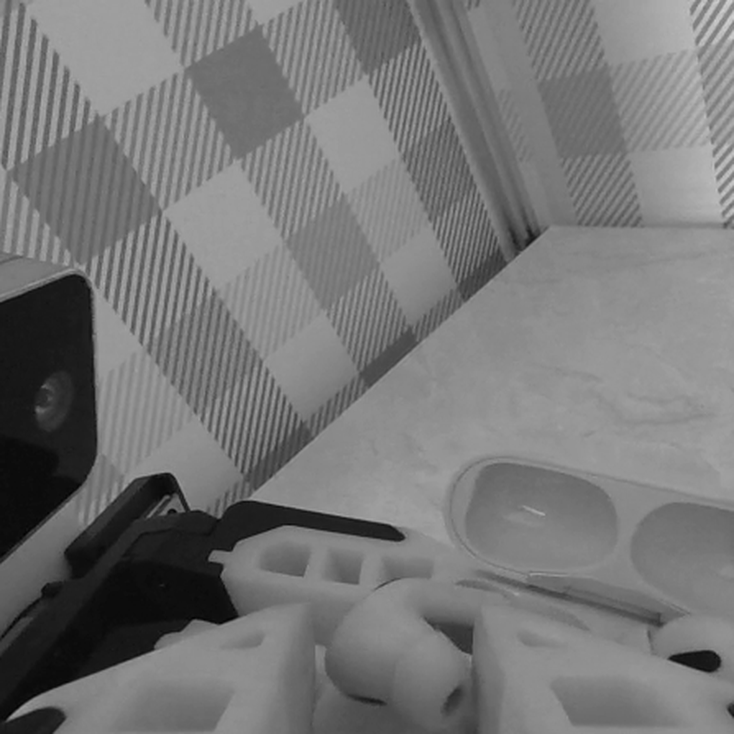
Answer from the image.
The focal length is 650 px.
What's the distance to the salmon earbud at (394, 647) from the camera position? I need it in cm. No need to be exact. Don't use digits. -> Eight centimetres.
